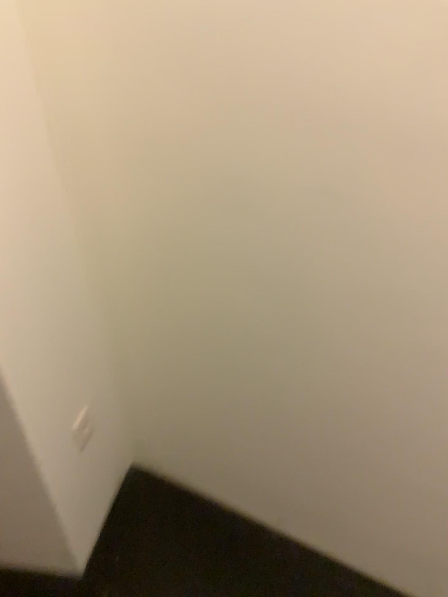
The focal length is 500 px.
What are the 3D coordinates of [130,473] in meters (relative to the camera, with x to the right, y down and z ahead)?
(-0.30, 0.59, 1.63)

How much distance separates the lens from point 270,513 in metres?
1.38

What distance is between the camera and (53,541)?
1.29m

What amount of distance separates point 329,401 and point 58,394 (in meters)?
0.64

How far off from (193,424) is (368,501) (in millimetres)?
491

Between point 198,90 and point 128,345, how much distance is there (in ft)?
2.44

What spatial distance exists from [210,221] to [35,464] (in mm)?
678

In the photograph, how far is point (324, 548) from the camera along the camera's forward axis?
4.37 feet

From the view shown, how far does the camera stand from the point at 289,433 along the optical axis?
1.19 m

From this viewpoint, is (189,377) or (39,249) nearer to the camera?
(39,249)

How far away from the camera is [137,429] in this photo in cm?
157

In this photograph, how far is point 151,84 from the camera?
36.3 inches

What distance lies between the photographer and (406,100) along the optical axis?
70 cm

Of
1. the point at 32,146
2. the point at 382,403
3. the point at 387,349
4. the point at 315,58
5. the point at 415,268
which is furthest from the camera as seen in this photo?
the point at 32,146

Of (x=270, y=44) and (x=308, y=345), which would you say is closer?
(x=270, y=44)

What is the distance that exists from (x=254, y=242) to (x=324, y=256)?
14cm

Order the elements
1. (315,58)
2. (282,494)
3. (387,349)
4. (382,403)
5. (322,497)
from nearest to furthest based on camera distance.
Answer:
1. (315,58)
2. (387,349)
3. (382,403)
4. (322,497)
5. (282,494)

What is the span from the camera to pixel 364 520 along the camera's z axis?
1192 mm

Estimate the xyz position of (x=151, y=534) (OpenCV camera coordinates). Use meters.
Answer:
(-0.21, 0.70, 1.45)

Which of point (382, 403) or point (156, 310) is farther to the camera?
point (156, 310)

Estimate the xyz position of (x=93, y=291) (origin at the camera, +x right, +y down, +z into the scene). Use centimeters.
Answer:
(-34, 0, 133)

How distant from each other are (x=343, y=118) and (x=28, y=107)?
2.17 ft

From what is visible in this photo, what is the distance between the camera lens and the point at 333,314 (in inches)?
37.5
